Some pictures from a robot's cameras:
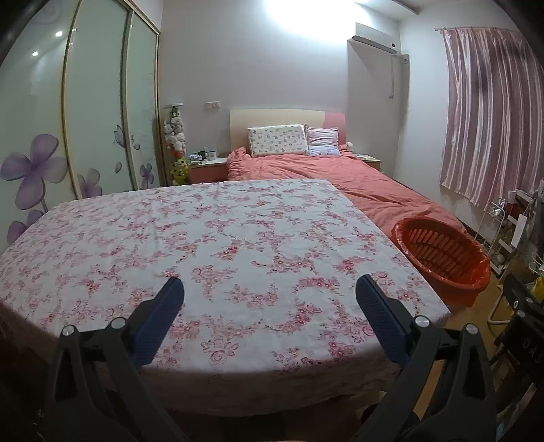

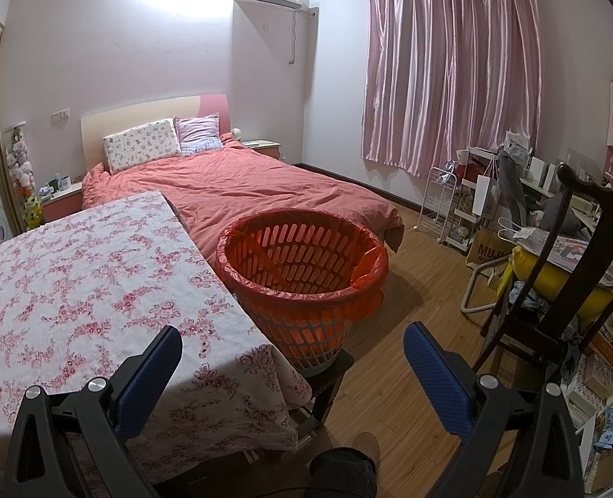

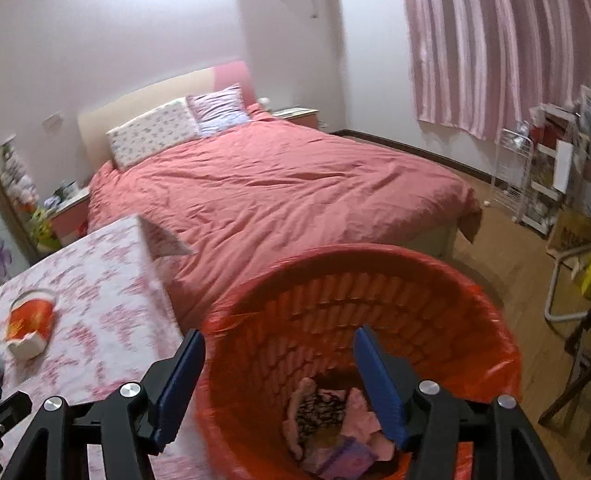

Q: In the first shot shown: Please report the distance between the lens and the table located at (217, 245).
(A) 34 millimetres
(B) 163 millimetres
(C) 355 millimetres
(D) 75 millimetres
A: C
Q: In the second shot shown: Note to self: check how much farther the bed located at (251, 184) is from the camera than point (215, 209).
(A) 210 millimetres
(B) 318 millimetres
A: B
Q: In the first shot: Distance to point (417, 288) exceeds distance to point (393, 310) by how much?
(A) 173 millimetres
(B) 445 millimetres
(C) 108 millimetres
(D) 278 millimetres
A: A
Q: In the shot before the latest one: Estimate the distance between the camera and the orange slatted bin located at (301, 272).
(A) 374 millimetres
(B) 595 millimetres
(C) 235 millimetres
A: B
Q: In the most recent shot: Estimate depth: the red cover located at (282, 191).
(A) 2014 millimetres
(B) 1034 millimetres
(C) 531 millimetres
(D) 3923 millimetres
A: B
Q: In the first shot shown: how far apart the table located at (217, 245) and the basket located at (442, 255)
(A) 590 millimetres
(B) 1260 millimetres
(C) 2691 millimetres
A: A
